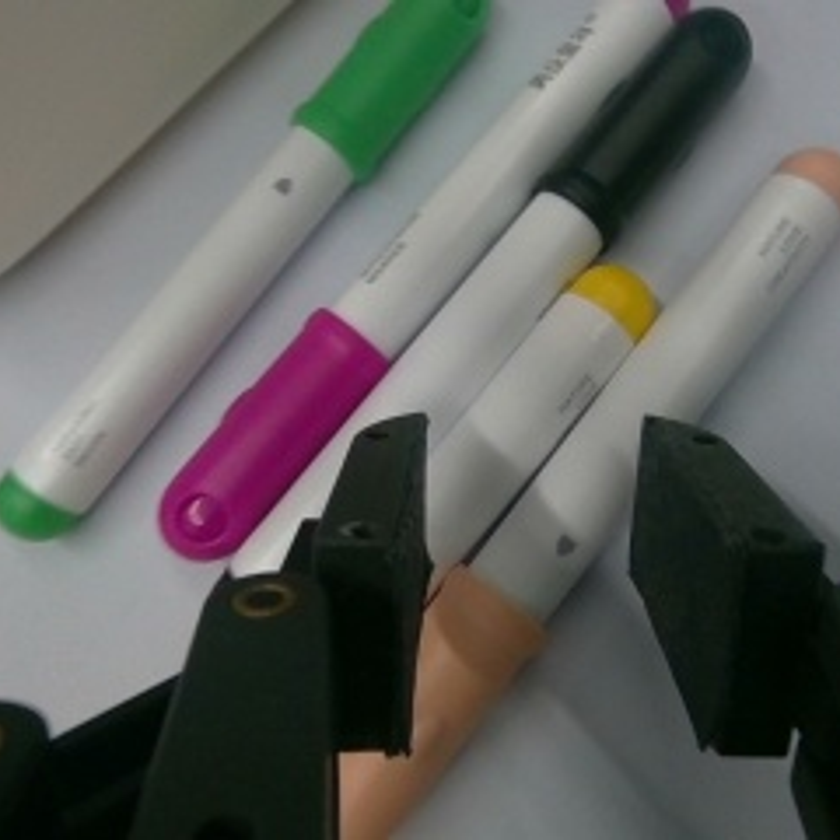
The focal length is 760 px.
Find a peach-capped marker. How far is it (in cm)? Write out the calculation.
Location: (491, 607)
Endpoints: (546, 462), (622, 518)
Span in the image = √((622 − 546)² + (518 − 462)²) = 94 px
True span ≈ 1.4 cm
Depth = focal length × true span ÷ span in the image = 760 × 1.4 ÷ 94 = 11.3 cm
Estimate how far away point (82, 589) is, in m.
0.14
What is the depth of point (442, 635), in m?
0.11
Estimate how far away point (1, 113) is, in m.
0.13
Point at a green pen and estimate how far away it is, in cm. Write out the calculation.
Location: (414, 43)
Endpoints: (207, 234), (267, 282)
Span in the image = √((267 − 207)² + (282 − 234)²) = 77 px
True span ≈ 1.4 cm
Depth = focal length × true span ÷ span in the image = 760 × 1.4 ÷ 77 = 13.8 cm
